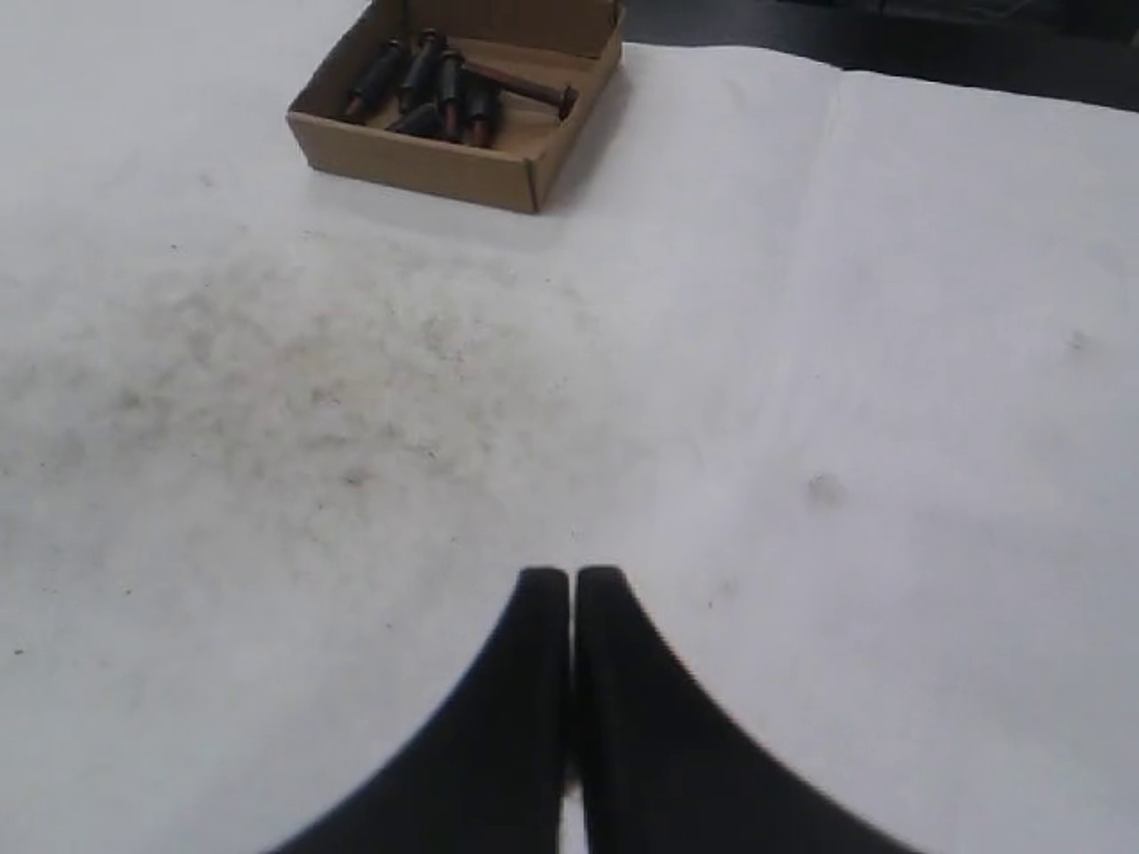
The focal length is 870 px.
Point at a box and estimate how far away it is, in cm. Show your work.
Position in the image: (420, 157)
Endpoints: (289, 106), (595, 106)
Span in pixels = 595 - 289 = 306 px
True span ≈ 18.0 cm
Depth = focal length · true span / span in pixels = 870 · 18.0 / 306 = 51.2 cm
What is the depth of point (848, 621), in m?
0.350
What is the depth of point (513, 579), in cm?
37.1
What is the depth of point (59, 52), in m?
0.625
